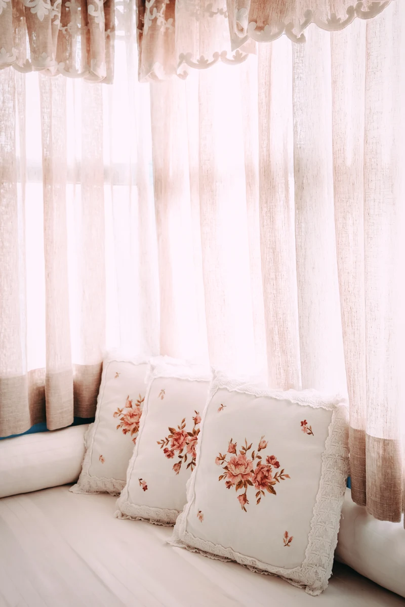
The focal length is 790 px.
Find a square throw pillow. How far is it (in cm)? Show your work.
Location: (268, 481)
Edges: (268, 390), (268, 572)
Size in pixels = 572 - 390 = 182 px
Actual size ≈ 44.0 cm
Depth = focal length · actual size / size in pixels = 790 · 44.0 / 182 = 191.0 cm
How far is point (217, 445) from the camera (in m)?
1.999
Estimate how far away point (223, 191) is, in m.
2.208
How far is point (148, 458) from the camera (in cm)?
213.5
